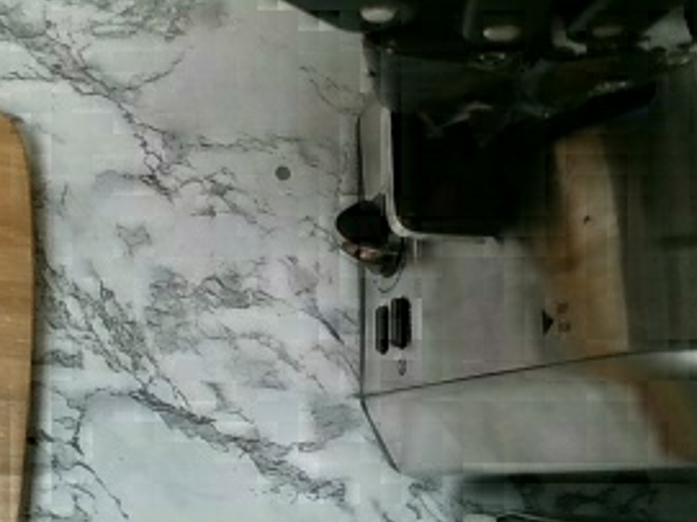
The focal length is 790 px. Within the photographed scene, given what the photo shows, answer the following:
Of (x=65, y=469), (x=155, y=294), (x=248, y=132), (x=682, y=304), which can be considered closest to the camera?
(x=682, y=304)

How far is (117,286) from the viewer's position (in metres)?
0.287

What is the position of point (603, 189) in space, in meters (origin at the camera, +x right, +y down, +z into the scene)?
(0.054, -0.015, 0.171)

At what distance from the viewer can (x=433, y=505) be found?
30.5cm

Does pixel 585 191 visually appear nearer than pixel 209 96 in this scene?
Yes

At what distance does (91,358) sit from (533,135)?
174 mm

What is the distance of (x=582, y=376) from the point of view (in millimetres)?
170

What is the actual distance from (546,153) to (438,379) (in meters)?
0.075

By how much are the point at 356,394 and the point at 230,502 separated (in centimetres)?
6.2

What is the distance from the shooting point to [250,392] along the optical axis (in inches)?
11.57

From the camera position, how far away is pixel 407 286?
0.824 feet

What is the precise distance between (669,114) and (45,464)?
0.220 metres

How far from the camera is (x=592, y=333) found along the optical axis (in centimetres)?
16.7

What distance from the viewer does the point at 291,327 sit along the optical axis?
0.999 feet

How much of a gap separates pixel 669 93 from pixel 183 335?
0.189 meters

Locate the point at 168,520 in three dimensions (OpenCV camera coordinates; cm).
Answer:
(-6.3, 9.1, 27.4)

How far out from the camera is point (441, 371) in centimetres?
22.5

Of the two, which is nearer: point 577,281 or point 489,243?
point 577,281

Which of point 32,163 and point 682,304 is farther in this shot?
point 32,163

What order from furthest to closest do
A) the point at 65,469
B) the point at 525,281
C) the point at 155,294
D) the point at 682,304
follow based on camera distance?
the point at 155,294, the point at 65,469, the point at 525,281, the point at 682,304

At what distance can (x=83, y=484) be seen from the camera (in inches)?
10.55

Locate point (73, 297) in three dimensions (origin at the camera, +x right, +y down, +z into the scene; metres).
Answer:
(-0.099, 0.013, 0.281)

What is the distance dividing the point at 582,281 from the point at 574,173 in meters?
0.024
